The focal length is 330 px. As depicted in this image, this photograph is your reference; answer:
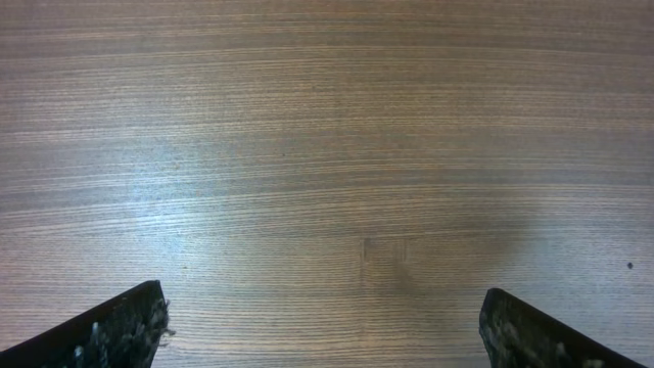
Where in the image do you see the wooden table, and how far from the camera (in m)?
(337, 153), 0.306 m

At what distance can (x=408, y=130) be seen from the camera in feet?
1.022

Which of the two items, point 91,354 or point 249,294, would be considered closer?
point 91,354

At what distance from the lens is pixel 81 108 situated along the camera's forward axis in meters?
0.304

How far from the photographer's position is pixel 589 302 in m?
0.296

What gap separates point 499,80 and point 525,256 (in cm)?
16.9

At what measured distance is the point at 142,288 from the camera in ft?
0.280

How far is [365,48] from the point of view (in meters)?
0.321

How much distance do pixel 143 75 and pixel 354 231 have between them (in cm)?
24.5

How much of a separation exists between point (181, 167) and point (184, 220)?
48mm

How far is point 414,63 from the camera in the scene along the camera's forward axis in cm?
32.0

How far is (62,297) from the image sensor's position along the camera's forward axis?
0.282 m

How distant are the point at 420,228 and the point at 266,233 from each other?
139 mm

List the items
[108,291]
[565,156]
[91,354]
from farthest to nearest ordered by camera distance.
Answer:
[565,156] > [108,291] > [91,354]

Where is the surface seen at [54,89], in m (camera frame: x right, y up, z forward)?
(-0.254, 0.089, 0.306)

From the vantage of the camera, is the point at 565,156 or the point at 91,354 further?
the point at 565,156

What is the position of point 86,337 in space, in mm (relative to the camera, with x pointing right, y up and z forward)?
(-48, -30, 65)

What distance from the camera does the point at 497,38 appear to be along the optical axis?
0.327 meters
